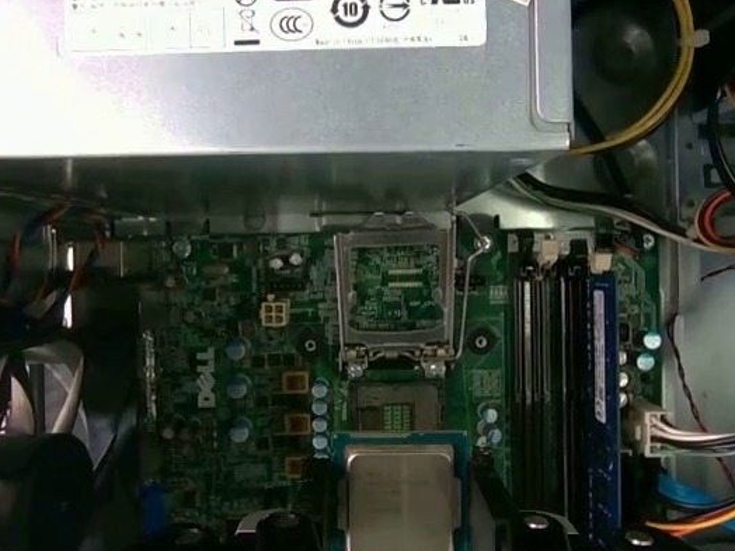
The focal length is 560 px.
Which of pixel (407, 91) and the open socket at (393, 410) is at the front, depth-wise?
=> pixel (407, 91)
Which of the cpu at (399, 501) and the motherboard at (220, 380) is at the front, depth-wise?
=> the cpu
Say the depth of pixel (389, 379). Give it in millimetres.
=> 245 millimetres
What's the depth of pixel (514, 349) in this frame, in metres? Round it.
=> 0.25 metres
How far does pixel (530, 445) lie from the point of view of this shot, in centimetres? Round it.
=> 25 centimetres
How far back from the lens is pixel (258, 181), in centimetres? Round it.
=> 14 centimetres
